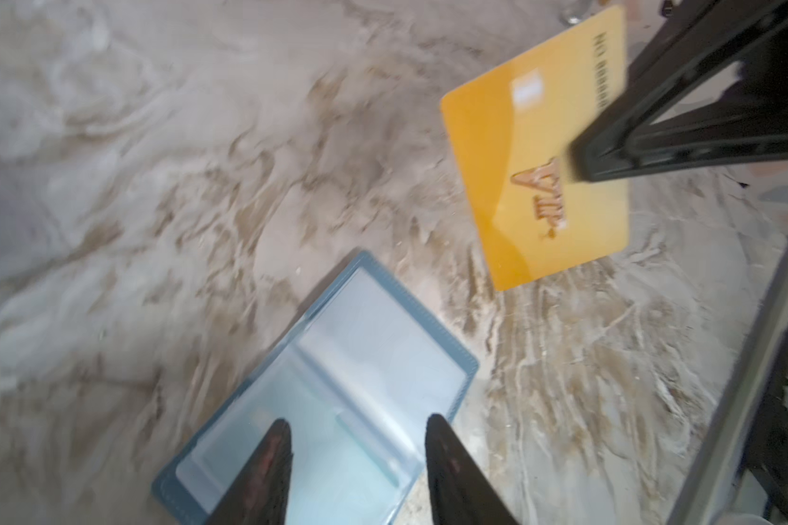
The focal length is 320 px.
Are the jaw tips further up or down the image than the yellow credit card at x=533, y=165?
down
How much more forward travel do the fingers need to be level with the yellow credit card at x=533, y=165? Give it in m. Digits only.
0.053
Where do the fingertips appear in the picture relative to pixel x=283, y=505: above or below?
above
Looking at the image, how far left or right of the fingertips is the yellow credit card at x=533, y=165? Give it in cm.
6.3 to the right
